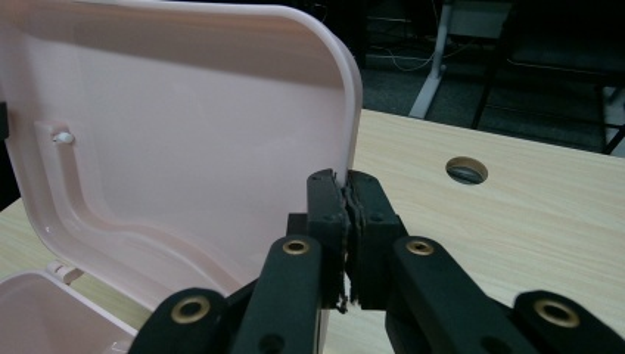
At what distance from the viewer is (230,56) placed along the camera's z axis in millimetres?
142

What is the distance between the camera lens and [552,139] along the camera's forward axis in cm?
131.5

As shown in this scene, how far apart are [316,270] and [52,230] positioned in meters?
0.232

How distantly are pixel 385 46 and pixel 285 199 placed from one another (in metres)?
2.083

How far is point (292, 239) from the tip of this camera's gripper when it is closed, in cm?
4.2

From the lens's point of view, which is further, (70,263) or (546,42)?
(546,42)

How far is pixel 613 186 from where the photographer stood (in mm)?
363

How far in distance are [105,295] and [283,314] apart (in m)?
0.363

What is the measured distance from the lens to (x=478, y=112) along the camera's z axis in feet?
3.949

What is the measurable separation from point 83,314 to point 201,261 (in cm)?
14.4

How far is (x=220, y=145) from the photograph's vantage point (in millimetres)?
163

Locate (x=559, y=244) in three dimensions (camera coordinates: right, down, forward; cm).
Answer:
(25.2, 6.8, 32.2)

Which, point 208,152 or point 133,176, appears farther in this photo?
point 133,176

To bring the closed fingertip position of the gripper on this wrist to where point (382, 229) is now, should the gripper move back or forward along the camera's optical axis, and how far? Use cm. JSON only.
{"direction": "back", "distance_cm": 3.7}

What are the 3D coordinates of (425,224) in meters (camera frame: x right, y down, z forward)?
(0.126, 0.052, 0.352)

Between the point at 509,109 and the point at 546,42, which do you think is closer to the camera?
the point at 546,42

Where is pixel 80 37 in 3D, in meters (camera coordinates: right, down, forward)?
(-0.131, -0.079, 0.180)

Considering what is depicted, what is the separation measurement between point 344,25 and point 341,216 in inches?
79.45

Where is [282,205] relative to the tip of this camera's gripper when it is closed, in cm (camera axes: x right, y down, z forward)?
(-2.3, 0.5, 3.9)

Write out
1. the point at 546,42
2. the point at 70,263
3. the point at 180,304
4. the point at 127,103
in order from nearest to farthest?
the point at 180,304, the point at 127,103, the point at 70,263, the point at 546,42

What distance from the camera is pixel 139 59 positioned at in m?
0.170

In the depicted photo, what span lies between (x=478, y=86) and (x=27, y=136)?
5.910ft

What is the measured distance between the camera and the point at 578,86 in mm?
1541

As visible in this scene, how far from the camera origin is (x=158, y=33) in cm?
16.1

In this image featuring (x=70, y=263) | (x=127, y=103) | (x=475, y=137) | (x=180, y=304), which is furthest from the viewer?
(x=475, y=137)

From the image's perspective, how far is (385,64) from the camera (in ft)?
6.111

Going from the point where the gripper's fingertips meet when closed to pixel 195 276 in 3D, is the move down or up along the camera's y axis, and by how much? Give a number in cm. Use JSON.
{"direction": "down", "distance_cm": 5.0}
